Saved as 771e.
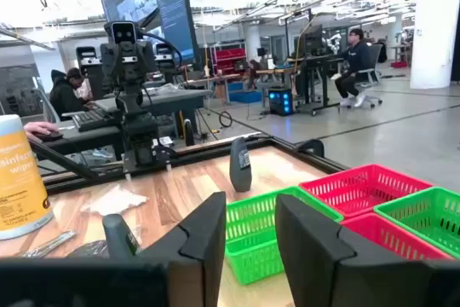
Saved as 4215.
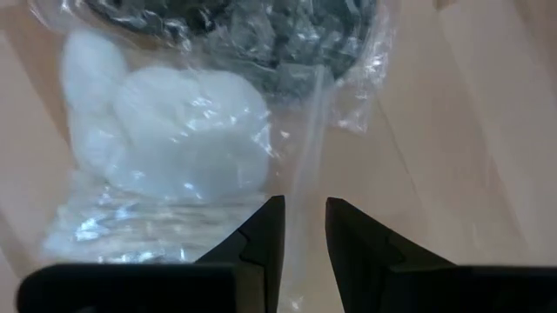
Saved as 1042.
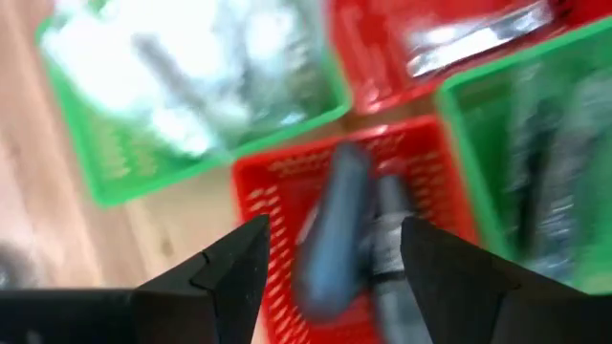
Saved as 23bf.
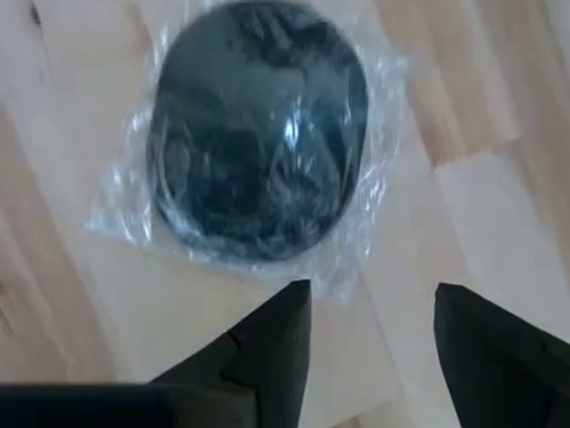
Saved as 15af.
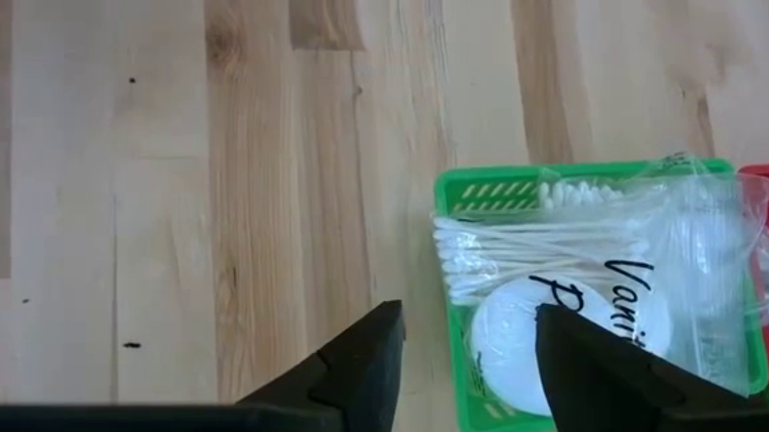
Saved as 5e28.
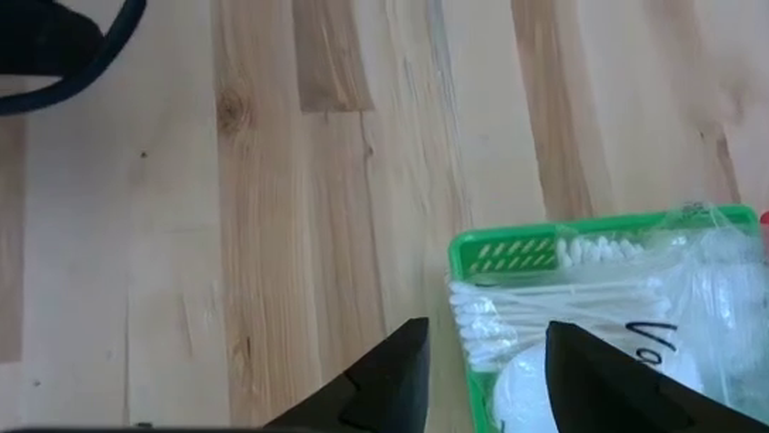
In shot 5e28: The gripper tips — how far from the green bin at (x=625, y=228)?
12.1 cm
